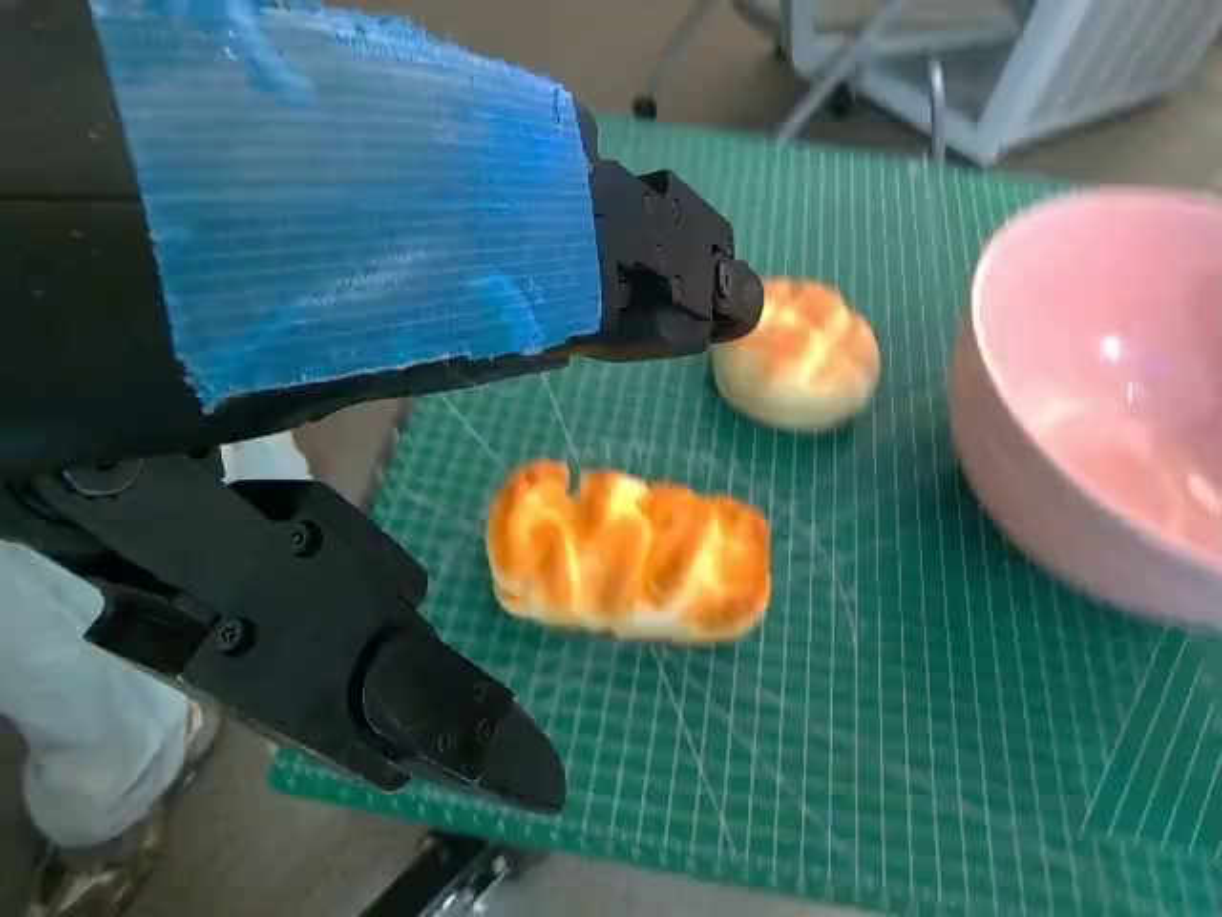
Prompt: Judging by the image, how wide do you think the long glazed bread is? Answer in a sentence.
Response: A grasp on the long glazed bread requires a jaw opening of about 0.061 m.

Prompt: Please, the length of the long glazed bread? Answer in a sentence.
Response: Taking its longest dimension, the long glazed bread measures about 0.106 m.

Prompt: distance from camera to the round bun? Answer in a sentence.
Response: From the viewpoint of this photo, the round bun is 0.327 m away.

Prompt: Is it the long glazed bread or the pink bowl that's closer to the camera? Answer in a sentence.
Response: Comparing how far the long glazed bread and the pink bowl are from the camera, the nearer is the long glazed bread.

